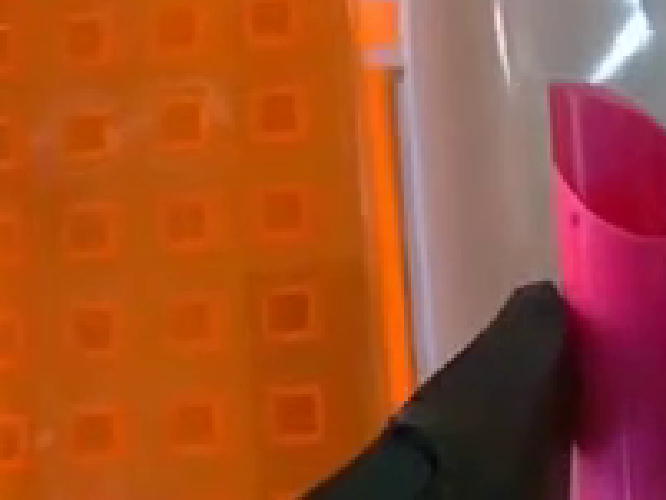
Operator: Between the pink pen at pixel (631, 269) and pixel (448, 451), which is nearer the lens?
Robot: pixel (448, 451)
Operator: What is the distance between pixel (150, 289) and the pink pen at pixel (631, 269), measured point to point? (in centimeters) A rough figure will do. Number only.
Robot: 12
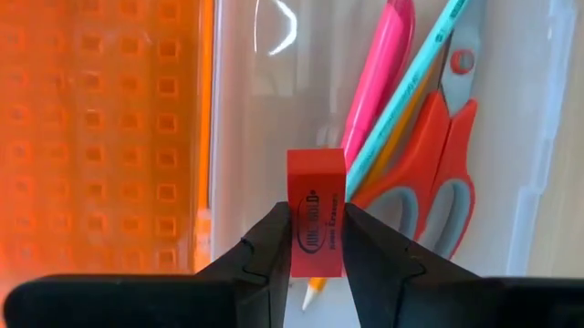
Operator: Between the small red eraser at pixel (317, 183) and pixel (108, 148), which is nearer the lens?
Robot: small red eraser at pixel (317, 183)
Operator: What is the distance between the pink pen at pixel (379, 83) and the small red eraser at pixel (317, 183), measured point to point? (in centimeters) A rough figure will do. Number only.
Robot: 6
